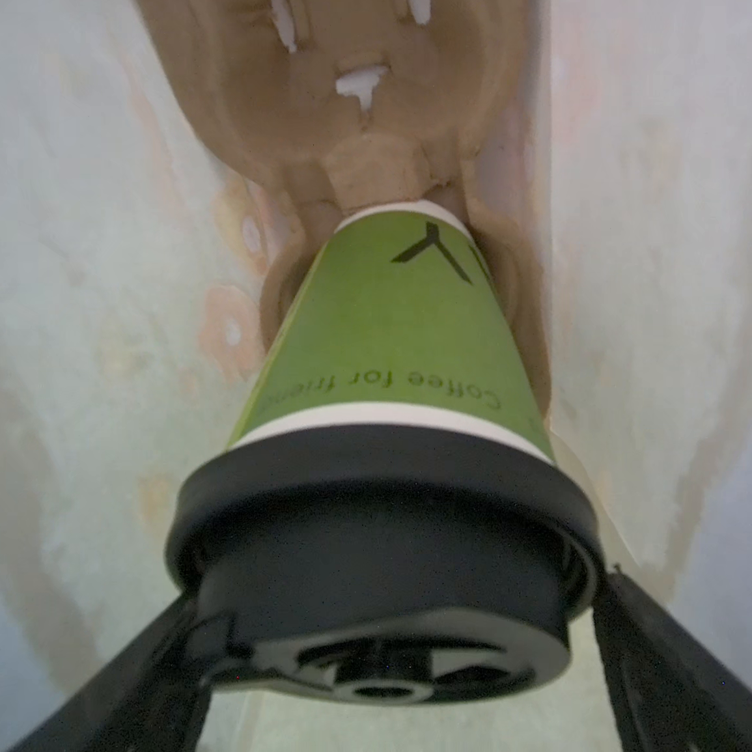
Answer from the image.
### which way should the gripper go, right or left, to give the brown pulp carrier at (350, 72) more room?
Right.

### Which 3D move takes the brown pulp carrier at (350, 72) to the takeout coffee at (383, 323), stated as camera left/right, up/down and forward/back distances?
1.6cm right, then 9.1cm down, then 7.1cm back.

